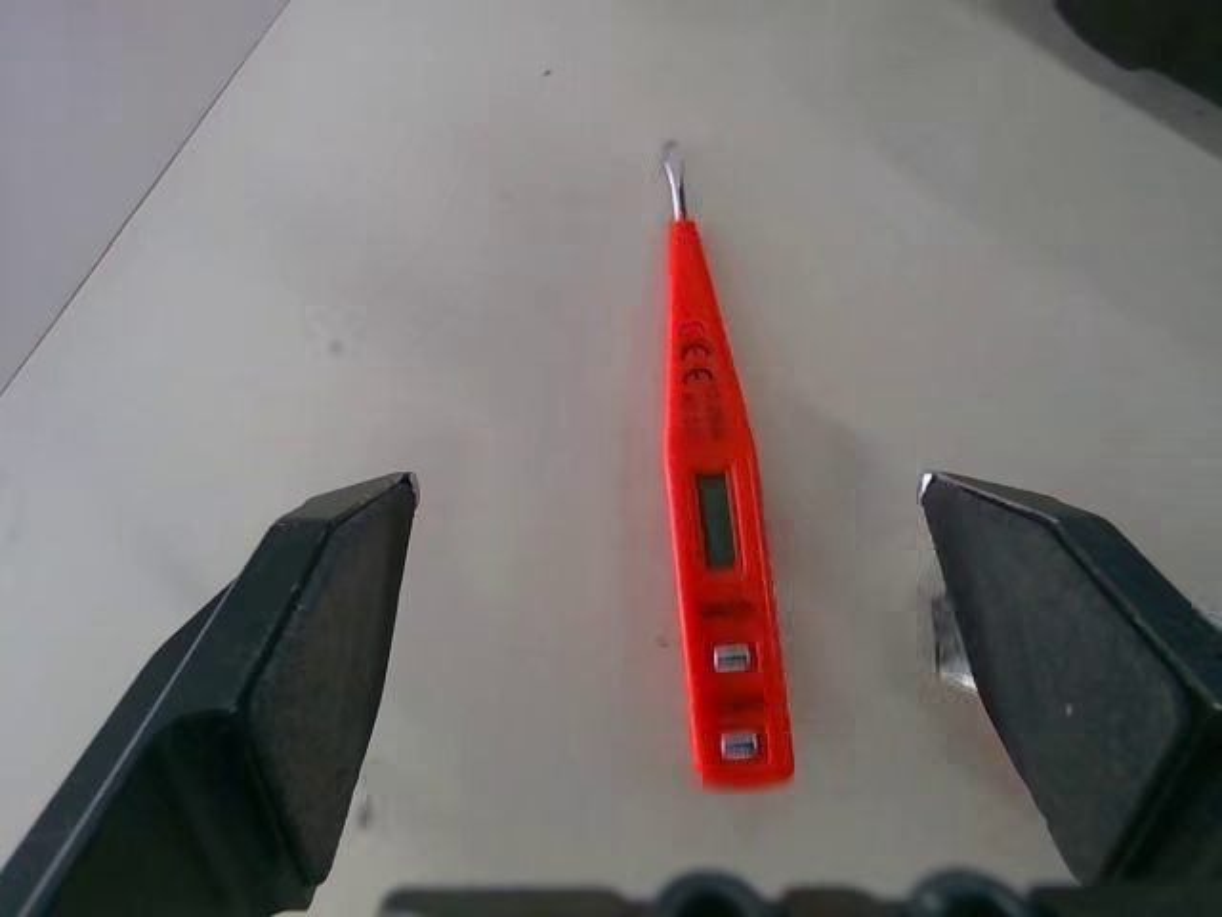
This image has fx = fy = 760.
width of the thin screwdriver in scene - 1.6 cm
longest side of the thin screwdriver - 9.9 cm
